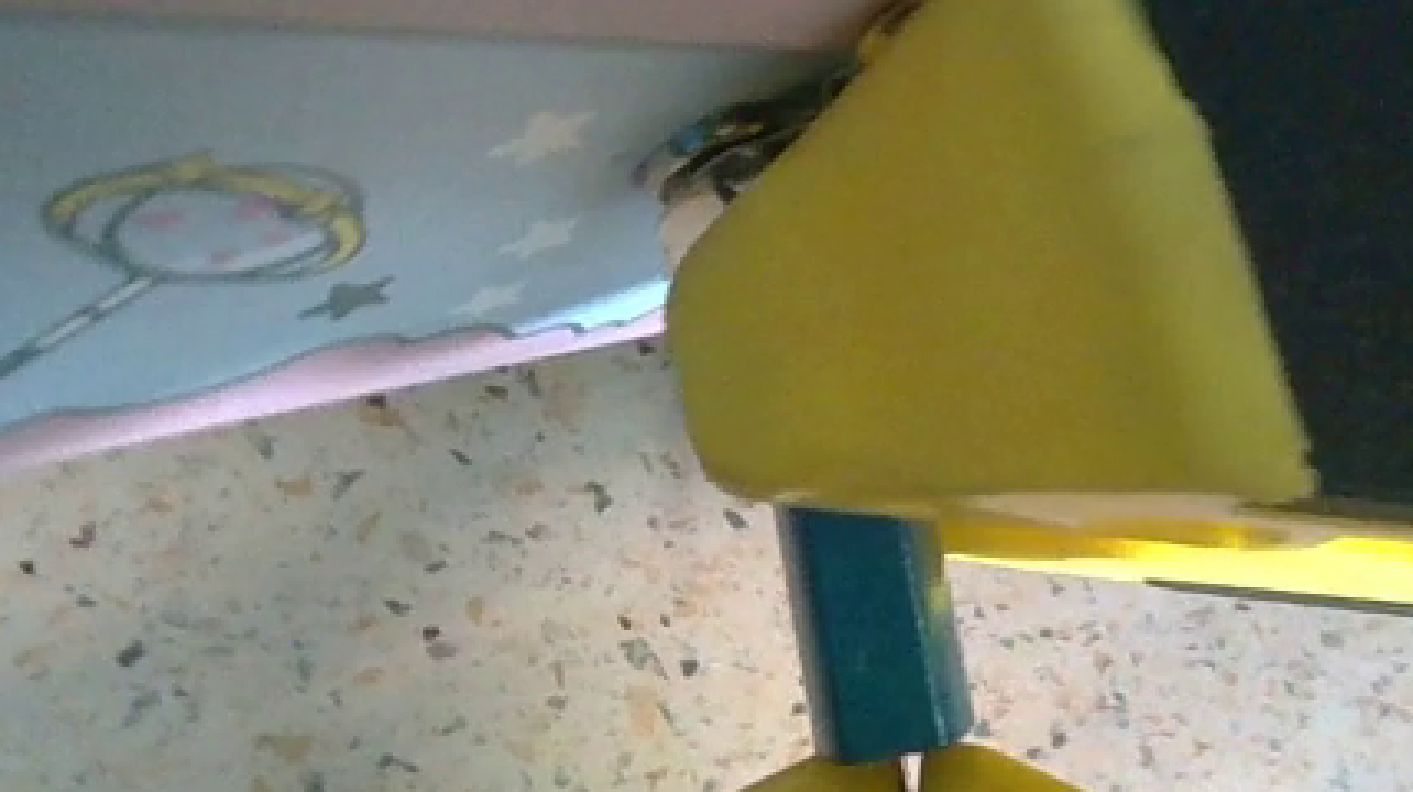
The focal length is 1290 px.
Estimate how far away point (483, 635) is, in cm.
12.9
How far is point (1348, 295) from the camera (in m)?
0.06
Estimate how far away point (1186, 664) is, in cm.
18.8
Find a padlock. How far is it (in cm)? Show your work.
Pixel: (869, 631)
Edge pixels: (800, 641), (952, 613)
Size in pixels = √((952 - 800)² + (641 - 613)²) = 155 px
Physical size ≈ 1.1 cm
Distance from the camera = focal length × physical size / size in pixels = 1290 × 1.1 / 155 = 9.2 cm
